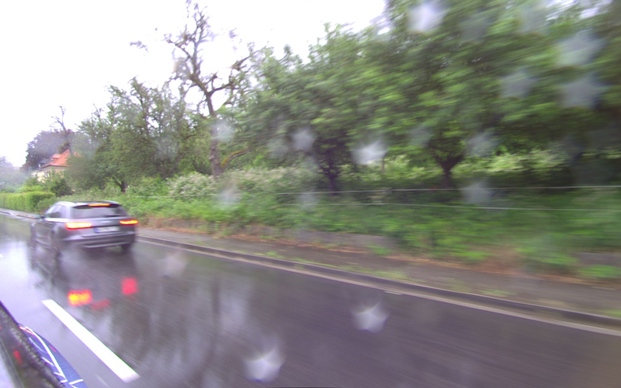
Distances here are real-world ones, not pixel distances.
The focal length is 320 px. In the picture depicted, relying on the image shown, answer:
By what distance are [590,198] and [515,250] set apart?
7.38ft

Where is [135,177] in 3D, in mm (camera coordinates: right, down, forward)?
(-12362, -1106, 23387)

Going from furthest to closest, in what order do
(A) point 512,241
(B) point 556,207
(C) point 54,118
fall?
(C) point 54,118, (B) point 556,207, (A) point 512,241

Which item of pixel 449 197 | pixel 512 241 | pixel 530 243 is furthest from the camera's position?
pixel 449 197

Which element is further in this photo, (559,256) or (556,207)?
(556,207)

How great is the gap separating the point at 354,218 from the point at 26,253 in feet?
30.1

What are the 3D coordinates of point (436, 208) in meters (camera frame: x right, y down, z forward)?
(3.17, 0.37, 7.84)

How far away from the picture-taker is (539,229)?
5968 millimetres

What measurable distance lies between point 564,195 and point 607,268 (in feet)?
12.5

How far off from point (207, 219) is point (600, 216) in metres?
11.0

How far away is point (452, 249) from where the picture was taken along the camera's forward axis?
6.51m

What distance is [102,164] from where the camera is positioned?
2605 cm

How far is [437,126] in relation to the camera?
6.02 meters

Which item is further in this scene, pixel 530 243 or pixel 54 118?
pixel 54 118

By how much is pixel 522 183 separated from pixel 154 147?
62.6 ft

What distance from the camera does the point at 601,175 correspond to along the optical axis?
7741 mm

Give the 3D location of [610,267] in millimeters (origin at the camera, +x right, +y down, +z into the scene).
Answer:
(4212, 1005, 4454)

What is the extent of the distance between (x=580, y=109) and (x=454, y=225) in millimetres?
4919

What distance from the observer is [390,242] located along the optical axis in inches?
283

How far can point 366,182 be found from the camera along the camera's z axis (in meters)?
12.7

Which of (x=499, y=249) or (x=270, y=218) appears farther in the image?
(x=270, y=218)

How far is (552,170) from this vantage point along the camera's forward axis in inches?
363

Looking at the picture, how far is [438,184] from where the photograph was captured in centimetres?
1051
